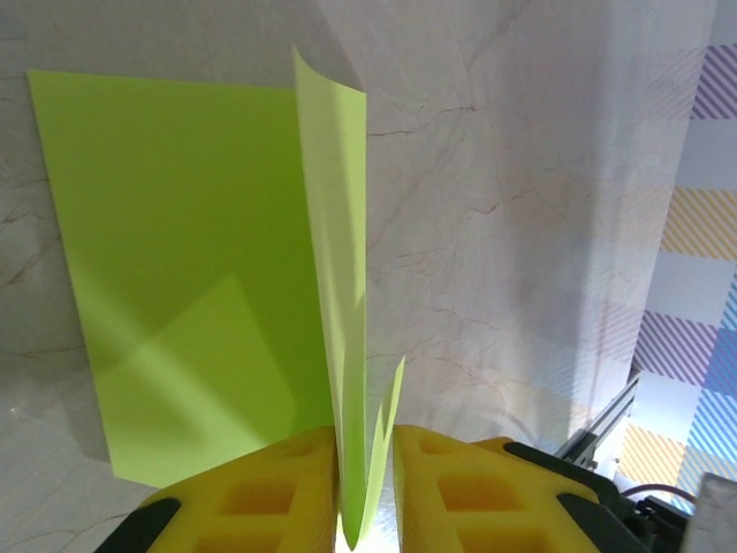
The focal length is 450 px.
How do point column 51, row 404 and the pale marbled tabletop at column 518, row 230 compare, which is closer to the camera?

point column 51, row 404

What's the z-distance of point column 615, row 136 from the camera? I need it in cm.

34.7 cm

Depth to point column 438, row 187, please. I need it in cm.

19.2 cm

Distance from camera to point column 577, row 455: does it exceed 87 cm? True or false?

false

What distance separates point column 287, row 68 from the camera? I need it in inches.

5.0 in

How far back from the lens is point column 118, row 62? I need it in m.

0.096 m

